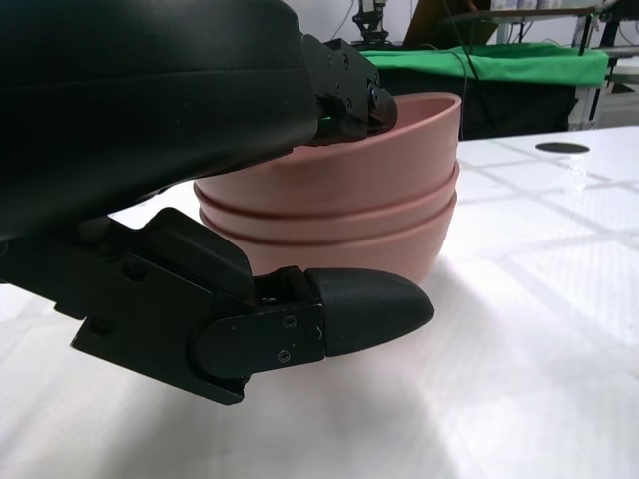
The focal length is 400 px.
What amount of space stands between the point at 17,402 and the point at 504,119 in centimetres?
93.0

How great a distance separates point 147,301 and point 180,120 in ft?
0.128

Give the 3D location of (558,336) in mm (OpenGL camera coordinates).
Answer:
(107, -44, -179)

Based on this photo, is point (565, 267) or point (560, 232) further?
point (560, 232)

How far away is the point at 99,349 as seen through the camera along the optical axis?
0.079m

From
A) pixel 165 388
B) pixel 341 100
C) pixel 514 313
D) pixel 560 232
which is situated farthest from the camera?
pixel 560 232

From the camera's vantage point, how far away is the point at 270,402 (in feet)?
0.498

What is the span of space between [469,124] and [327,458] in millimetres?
845

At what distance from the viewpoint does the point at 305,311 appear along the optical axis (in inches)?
3.63

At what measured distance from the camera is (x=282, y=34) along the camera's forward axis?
80mm

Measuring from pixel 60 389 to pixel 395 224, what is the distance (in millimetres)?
153

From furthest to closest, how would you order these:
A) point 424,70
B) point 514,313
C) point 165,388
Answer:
point 424,70
point 514,313
point 165,388

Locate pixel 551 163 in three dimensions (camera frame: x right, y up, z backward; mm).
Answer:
(250, 84, -433)

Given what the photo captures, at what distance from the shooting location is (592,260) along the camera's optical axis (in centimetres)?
24.0

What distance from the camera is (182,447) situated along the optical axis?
13.5 centimetres

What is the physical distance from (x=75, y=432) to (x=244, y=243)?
91 mm

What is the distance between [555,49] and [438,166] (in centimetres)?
97.9

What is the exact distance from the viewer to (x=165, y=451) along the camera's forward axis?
134mm

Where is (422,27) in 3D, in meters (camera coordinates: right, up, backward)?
(0.265, 0.575, -1.062)

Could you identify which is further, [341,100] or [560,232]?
[560,232]

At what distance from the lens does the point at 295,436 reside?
0.449 ft

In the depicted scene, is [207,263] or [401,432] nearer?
[207,263]

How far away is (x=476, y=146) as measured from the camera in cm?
52.7
